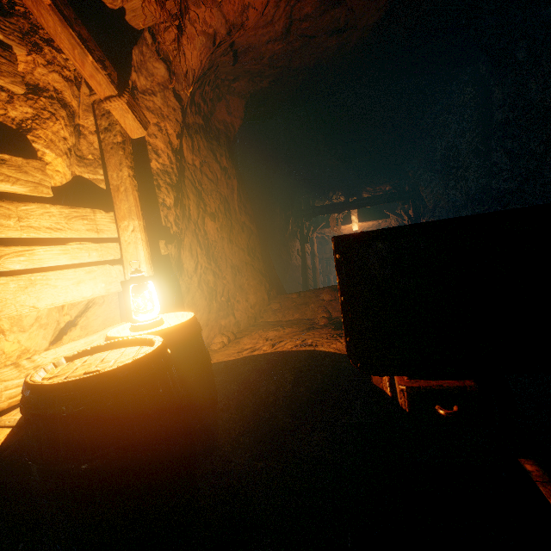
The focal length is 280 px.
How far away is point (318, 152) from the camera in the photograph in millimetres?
8289

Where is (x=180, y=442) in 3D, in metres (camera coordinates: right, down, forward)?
(-0.48, 0.84, 1.39)

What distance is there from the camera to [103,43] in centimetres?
229

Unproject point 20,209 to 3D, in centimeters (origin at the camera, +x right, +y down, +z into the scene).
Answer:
(-169, -44, 182)

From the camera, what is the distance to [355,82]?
5543 millimetres

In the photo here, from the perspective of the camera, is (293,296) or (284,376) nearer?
(284,376)

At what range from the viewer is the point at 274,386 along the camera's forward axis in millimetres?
2914

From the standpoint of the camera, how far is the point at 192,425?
185 centimetres

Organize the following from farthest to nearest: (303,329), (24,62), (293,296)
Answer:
(293,296), (303,329), (24,62)

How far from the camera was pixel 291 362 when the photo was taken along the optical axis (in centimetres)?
333

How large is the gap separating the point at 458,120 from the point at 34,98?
7854mm

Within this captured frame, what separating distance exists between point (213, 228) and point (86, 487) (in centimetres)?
429

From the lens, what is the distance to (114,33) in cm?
245

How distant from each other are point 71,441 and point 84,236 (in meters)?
1.67

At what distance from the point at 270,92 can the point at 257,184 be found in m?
2.58

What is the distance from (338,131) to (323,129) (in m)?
0.44

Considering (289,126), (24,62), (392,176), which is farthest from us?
(392,176)

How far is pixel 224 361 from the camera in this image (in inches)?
156

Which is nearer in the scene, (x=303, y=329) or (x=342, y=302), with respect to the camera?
(x=342, y=302)

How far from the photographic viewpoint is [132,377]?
4.07 ft

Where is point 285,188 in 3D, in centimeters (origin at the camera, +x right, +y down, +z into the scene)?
(35, -312, 984)

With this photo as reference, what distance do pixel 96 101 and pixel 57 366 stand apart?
219 centimetres

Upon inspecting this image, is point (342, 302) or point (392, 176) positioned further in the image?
point (392, 176)
